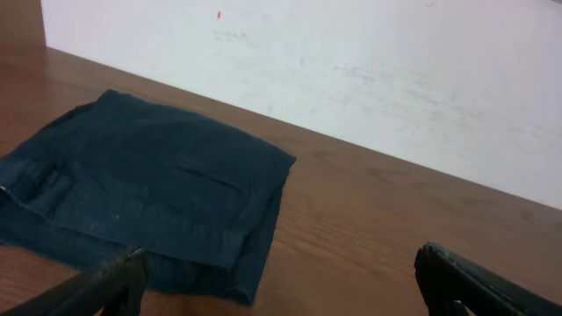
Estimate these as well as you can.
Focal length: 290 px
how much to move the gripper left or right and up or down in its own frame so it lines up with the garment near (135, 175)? left: 14.5cm, down: 6.6cm
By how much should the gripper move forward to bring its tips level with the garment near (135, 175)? 17.3cm
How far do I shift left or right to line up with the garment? left: 14.5cm
